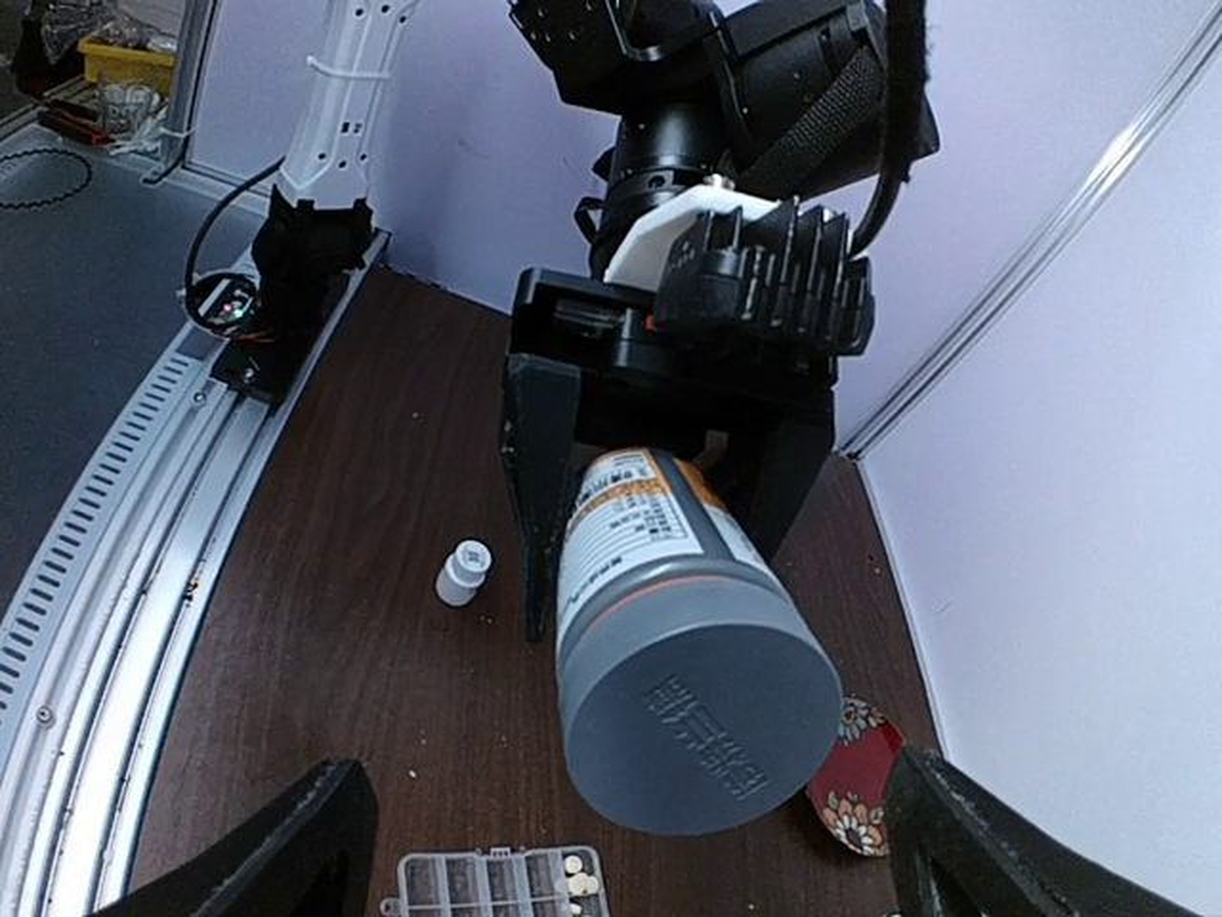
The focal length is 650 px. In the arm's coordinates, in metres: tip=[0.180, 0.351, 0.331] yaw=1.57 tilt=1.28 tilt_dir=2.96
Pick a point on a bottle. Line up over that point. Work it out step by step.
Bottle: pixel (697, 679)
Going straight down, the gripper lands at: (591, 819)
Gap right in the image ~ 0.006 m
Gap up in the image ~ 0.018 m
Image right, in the arm's axes = (cos(yaw), sin(yaw)) = (cos(1.57), sin(1.57)) = (0.001, 1.000)
Image up, in the arm's axes = (-sin(yaw), cos(yaw)) = (-1.000, 0.001)
Move = gap right * image right + gap up * image up = 0.006 * (0.001, 1.000) + 0.018 * (-1.000, 0.001) = (-0.018, 0.006) m
Target = tip + move = (0.180, 0.351) + (-0.018, 0.006) = (0.162, 0.357) m
Distance to move = sqrt((-0.018)**2 + 0.006**2) = 0.019 m
Lined up before moving (within 0.02 m)? 0.019 < 0.02, so yes
